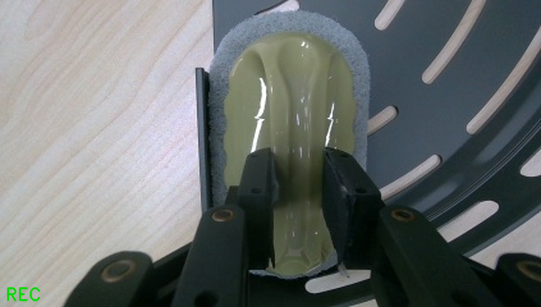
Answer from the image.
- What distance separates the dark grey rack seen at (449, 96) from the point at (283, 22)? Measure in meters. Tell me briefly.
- Estimated: 0.108 meters.
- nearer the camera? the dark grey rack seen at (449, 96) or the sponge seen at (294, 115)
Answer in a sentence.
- The sponge is in front.
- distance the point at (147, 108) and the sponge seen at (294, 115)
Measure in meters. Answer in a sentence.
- I get 0.100 meters.
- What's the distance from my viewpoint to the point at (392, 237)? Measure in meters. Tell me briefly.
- Somewhere near 0.063 meters.
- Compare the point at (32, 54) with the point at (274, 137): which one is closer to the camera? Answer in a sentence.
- It's the point at (274, 137).
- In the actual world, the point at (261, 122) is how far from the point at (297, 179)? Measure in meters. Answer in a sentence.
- They're about 0.026 meters apart.
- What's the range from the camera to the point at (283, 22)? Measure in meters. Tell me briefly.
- Looks like 0.117 meters.
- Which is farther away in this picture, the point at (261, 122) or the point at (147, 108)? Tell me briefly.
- The point at (147, 108), I'd say.
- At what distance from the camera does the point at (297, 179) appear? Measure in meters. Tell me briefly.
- Looks like 0.103 meters.
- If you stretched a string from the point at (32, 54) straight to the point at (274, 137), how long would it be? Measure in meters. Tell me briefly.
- Around 0.152 meters, point to point.
